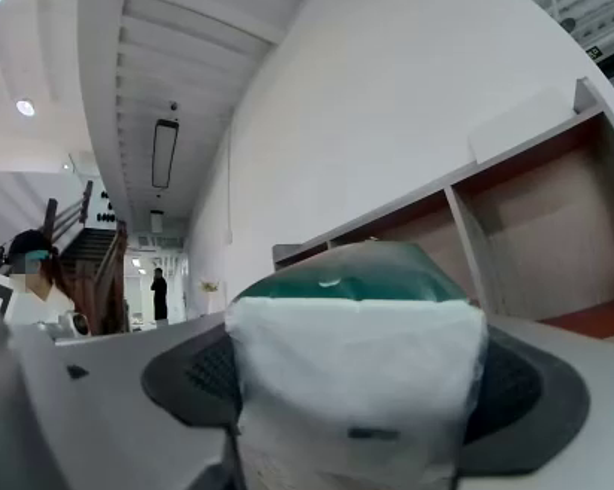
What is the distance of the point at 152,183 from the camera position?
2.405 meters

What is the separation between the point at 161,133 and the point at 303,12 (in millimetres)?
1473

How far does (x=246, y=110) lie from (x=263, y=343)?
1958 millimetres

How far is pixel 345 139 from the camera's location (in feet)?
2.214

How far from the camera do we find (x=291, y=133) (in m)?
0.983

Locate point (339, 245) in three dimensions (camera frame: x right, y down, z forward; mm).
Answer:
(77, 1, 549)

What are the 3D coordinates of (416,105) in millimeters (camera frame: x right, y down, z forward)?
(266, -347, 449)

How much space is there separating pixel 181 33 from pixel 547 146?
2119 millimetres

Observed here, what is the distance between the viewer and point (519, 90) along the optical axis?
0.247 meters

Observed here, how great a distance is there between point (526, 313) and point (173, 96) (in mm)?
2601

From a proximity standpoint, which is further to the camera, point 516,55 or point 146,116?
point 146,116

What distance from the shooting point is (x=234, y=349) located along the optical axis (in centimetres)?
7.9

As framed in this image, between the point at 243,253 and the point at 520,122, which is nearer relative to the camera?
the point at 520,122

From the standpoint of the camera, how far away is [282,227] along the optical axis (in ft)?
3.372

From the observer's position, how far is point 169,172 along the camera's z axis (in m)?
2.247

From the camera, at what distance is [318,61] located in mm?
813

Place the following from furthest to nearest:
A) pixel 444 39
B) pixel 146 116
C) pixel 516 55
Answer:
pixel 146 116
pixel 444 39
pixel 516 55

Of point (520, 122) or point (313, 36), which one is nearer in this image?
point (520, 122)

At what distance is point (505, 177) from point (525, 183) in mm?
46

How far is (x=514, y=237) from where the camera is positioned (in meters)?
0.301

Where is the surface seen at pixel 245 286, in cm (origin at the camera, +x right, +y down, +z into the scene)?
(-39.3, 26.8, 146.5)

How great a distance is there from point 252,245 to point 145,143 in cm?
209.5

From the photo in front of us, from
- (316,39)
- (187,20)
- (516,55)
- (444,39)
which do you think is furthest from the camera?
(187,20)
